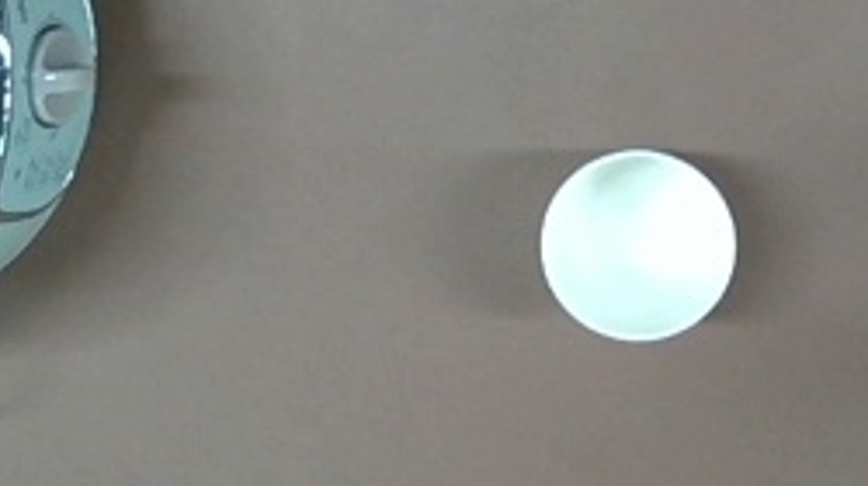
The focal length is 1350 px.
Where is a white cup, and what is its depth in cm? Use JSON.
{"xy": [640, 241], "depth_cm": 53.8}
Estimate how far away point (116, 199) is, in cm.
63.6
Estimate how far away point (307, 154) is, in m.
0.628
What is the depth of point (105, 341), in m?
0.645
